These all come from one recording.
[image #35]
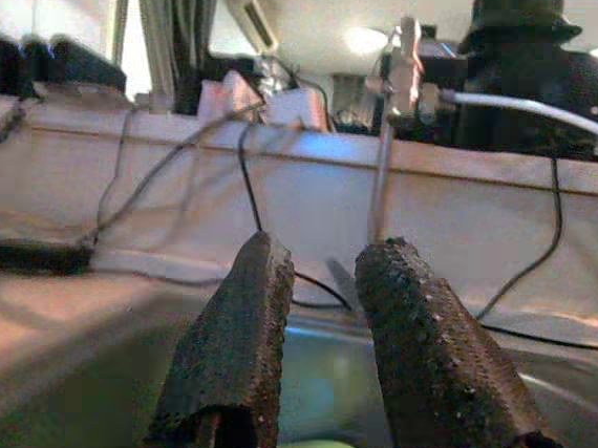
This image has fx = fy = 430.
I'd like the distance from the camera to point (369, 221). 517 mm.
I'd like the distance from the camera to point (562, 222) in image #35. 519 mm.
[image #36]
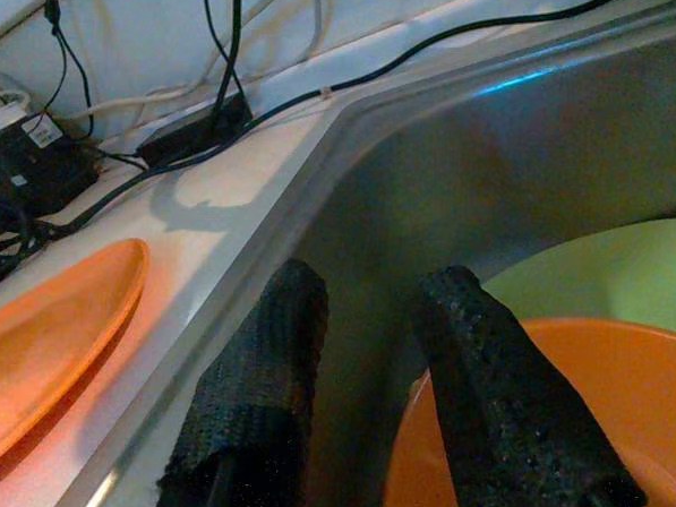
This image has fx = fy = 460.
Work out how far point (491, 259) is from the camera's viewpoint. 376 mm.
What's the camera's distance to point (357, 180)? 323 mm.
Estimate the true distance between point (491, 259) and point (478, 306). 314 mm.
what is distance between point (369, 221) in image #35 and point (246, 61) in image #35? 309 mm.
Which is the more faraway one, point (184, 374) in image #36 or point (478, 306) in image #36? Point (184, 374) in image #36.
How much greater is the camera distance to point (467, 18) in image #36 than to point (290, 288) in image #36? 295 mm.
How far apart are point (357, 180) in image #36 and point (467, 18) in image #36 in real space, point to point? 188 mm.
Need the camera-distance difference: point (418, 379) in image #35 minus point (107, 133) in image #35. -534 mm.
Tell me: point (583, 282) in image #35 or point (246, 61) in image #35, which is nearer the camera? Point (583, 282) in image #35.
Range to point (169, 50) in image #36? 495 mm.
